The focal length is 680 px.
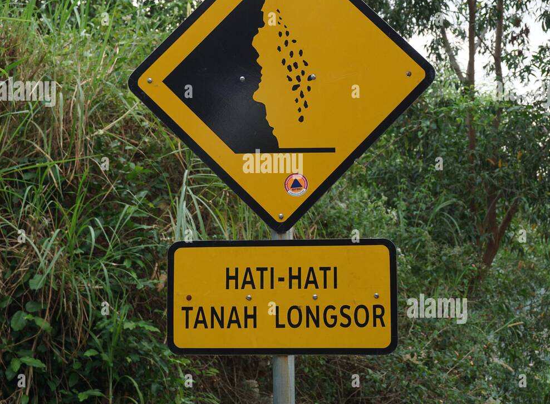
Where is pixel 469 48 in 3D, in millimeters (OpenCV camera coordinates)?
(3055, -2408, 10689)

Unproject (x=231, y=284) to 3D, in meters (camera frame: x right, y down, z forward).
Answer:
(-0.13, 0.24, 2.00)

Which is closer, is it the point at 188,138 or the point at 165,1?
the point at 188,138

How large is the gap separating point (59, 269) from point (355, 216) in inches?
105

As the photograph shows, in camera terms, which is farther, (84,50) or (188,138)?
(84,50)

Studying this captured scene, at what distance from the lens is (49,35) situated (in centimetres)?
460

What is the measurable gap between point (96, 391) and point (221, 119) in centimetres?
182

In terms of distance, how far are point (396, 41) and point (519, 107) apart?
677 cm

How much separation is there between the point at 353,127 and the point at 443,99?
7.27 meters

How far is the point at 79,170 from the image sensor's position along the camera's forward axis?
3.96 m

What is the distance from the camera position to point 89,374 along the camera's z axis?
137 inches

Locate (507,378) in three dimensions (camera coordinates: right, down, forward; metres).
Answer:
(2.65, 2.00, 7.80)

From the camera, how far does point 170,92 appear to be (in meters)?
2.15

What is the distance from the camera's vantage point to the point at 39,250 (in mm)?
3550

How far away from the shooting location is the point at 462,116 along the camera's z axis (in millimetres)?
8241

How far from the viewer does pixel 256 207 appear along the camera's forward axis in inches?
80.9

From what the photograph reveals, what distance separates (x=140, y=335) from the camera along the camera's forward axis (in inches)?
141

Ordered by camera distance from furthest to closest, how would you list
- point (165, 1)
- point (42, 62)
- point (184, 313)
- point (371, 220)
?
point (165, 1)
point (371, 220)
point (42, 62)
point (184, 313)

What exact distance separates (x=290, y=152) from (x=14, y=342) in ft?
6.81

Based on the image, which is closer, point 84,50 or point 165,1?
point 84,50

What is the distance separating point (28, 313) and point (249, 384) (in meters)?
1.61

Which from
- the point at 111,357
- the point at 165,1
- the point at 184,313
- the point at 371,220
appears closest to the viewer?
the point at 184,313

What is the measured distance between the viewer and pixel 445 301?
5970 millimetres
